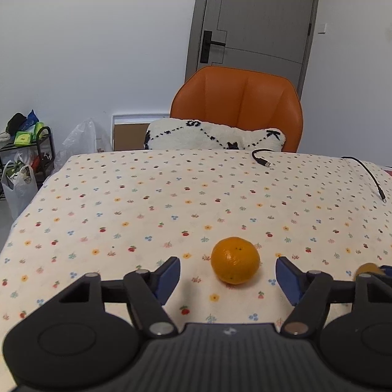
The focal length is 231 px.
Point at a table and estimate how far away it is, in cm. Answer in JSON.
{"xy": [139, 197], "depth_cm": 26.6}
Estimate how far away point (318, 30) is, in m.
1.216
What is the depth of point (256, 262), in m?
0.179
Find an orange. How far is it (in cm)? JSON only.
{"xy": [235, 259], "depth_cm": 17.1}
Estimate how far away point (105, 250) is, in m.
0.191
